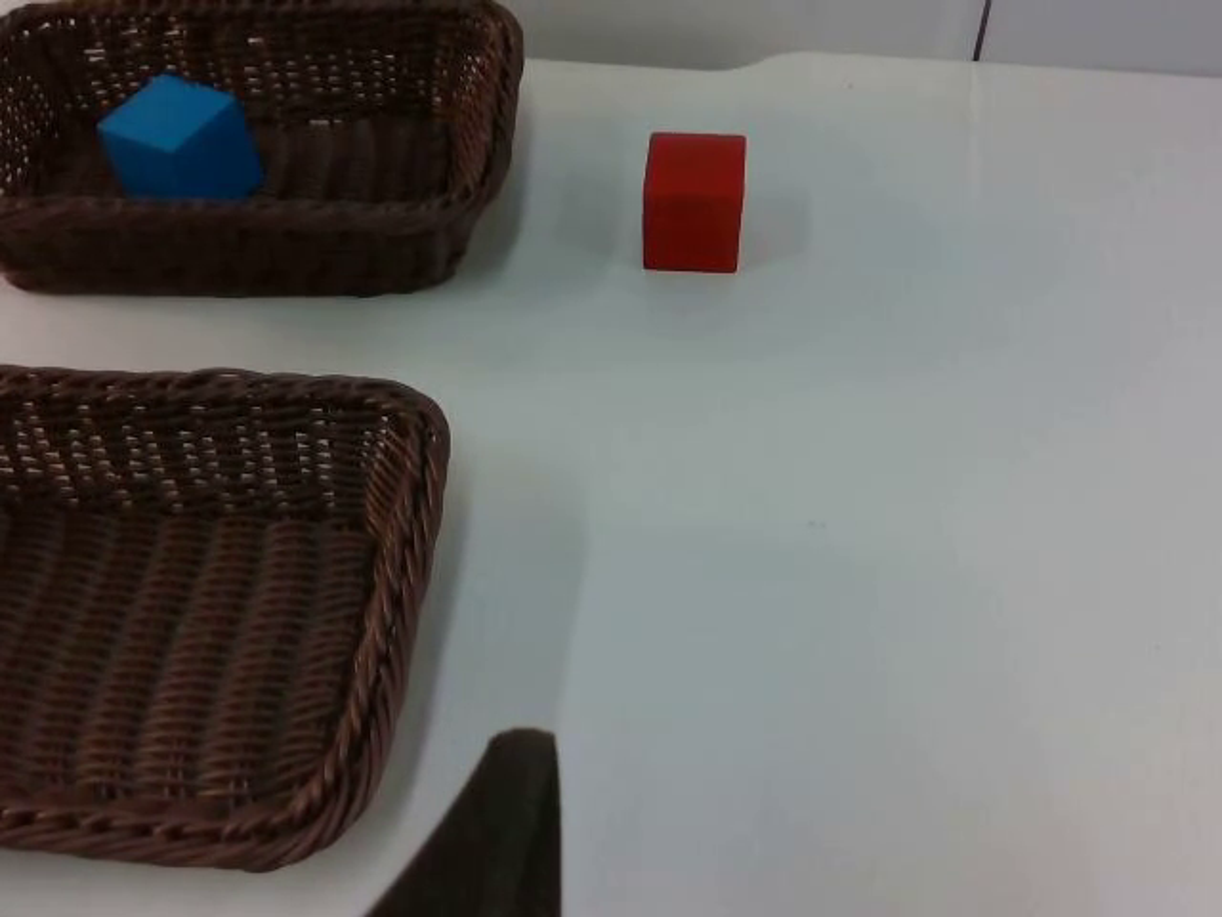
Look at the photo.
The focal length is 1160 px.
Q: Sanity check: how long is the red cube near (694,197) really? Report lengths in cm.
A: About 6.7 cm.
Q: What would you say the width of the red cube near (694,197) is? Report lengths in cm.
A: About 4.8 cm.
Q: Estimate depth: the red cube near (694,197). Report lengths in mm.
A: About 562 mm.
